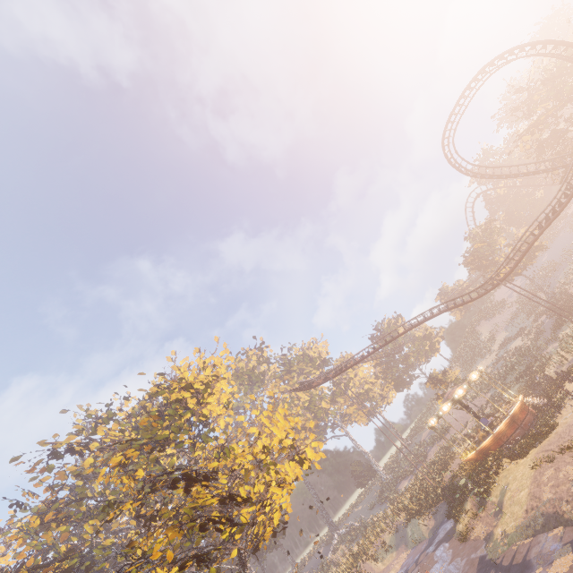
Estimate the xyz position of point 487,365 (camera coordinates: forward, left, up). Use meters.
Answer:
(52.34, -36.72, -14.48)

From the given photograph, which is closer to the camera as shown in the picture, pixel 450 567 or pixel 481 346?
pixel 450 567

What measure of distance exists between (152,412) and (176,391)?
6.61ft

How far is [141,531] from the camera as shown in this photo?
2936 centimetres

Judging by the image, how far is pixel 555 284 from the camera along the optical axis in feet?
159

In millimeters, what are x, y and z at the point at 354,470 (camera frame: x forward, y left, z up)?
(55625, -13298, -35722)

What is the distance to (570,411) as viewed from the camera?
17.8 metres

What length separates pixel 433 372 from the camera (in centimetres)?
4262

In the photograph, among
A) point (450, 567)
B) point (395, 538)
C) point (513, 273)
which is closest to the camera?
point (450, 567)

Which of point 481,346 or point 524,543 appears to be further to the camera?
point 481,346

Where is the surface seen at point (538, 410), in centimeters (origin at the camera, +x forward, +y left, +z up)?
(2480, -2181, -1073)

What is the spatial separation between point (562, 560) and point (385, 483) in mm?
51171

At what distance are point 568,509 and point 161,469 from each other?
20172 mm

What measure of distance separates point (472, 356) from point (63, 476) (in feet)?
233

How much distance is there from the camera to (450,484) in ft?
81.3

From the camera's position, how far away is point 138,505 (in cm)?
1748

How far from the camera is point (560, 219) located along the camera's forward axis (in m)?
73.2

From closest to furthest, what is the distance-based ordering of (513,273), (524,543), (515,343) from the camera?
(524,543) → (513,273) → (515,343)

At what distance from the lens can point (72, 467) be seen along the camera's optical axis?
2688cm

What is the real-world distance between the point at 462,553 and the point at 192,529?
1567 centimetres

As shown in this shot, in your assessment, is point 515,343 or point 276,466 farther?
point 515,343

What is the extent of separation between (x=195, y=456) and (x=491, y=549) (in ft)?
56.7

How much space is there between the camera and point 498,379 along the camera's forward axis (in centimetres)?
4216
